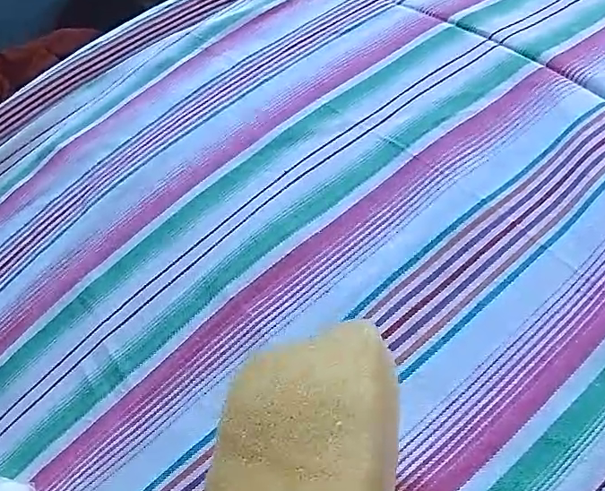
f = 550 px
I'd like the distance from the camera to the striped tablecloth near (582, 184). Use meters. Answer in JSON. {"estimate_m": 0.206}
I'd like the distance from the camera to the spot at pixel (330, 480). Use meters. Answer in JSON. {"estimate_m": 0.101}
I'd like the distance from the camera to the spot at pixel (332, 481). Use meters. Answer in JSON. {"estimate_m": 0.101}
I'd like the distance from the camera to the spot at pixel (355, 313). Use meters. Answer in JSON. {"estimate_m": 0.197}
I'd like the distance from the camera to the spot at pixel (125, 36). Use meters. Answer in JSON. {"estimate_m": 0.389}
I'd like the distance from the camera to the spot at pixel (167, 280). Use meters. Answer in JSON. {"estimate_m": 0.233}
